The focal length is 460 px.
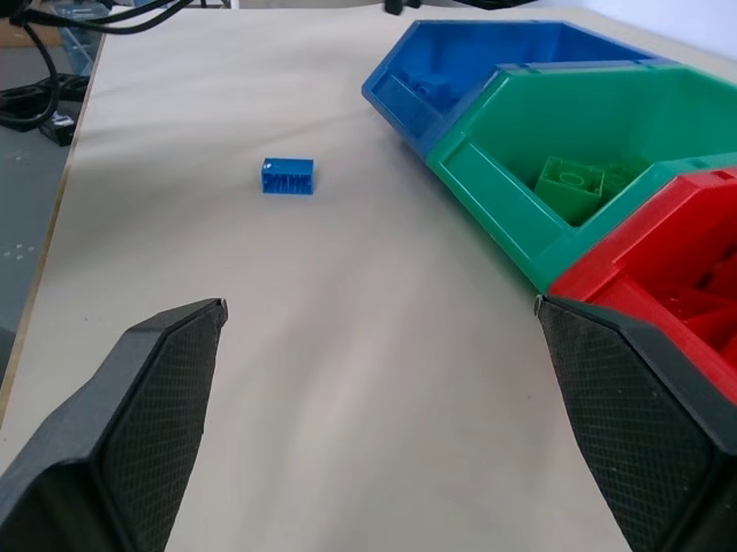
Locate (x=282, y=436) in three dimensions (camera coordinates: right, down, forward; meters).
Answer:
(-0.029, 0.061, 0.170)

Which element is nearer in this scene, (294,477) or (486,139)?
(294,477)

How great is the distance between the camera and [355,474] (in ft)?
0.525

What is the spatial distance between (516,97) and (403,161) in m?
0.102

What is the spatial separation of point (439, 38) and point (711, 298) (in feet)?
0.860

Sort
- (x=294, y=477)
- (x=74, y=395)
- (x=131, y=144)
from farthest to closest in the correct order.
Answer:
(x=131, y=144) > (x=294, y=477) > (x=74, y=395)

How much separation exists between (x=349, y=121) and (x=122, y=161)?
7.13 inches

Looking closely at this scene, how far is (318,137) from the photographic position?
0.366 meters

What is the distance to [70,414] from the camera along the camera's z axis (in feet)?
0.194

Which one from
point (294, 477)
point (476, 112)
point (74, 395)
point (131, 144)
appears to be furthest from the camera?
point (131, 144)

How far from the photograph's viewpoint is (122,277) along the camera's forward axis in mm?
236

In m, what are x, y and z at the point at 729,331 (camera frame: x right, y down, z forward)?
(0.142, 0.022, 0.173)

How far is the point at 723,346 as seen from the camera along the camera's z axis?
0.554 feet

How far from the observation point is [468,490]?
156 mm

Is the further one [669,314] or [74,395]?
[669,314]

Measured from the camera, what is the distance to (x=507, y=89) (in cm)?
25.0

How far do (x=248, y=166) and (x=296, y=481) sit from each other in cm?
23.5

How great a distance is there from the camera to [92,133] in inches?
13.95

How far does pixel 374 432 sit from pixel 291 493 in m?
0.037

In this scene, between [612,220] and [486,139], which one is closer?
[612,220]

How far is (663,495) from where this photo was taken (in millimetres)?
63

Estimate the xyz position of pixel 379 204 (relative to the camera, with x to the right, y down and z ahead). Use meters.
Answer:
(0.012, -0.045, 0.293)
